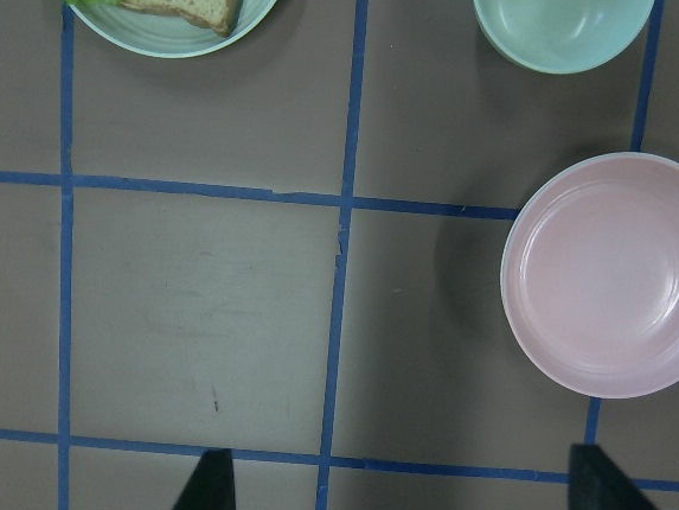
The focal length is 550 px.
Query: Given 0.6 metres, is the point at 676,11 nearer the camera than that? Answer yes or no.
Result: Yes.
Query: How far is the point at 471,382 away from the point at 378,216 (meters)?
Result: Roughly 0.174 metres in a straight line.
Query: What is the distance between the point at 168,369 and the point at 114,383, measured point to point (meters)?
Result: It comes to 0.053 metres.
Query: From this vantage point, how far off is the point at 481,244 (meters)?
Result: I'd estimate 0.482 metres.
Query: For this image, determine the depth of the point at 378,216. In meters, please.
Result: Looks like 0.481 metres.
